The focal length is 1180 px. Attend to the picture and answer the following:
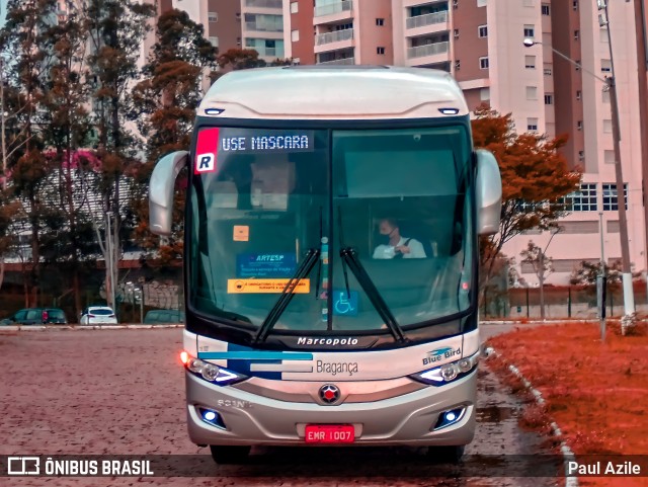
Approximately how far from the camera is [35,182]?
58.5 m

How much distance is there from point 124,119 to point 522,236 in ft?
80.6

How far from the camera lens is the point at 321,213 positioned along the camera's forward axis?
970 cm

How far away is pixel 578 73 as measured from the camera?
7369 centimetres

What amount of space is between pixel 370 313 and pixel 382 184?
1129 mm

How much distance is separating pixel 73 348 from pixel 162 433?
17.7m

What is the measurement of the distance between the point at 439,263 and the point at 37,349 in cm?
2189

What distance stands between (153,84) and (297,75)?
48.5 metres

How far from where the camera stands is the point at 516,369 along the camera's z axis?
18.7m

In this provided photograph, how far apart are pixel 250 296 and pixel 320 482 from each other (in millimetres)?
1643

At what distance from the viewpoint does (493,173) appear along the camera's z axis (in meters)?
9.88

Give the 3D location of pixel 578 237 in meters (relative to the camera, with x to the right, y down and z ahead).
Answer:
(15.67, -0.37, 72.62)

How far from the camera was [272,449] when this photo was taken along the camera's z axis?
38.1 ft

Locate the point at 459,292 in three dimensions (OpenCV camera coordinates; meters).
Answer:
(1.10, 0.40, 9.64)

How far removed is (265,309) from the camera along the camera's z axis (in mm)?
9469

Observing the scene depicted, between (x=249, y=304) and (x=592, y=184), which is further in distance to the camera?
(x=592, y=184)

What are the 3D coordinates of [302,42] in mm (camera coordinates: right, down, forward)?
(-1471, -13614, 79750)

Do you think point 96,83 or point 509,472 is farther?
point 96,83

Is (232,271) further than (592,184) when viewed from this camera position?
No

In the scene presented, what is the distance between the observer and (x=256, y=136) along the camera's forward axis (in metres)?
9.94

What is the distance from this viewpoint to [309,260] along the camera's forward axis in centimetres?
959

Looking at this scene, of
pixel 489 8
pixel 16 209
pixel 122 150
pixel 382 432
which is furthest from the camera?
pixel 489 8

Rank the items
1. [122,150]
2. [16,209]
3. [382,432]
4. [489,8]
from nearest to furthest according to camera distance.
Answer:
[382,432]
[16,209]
[122,150]
[489,8]
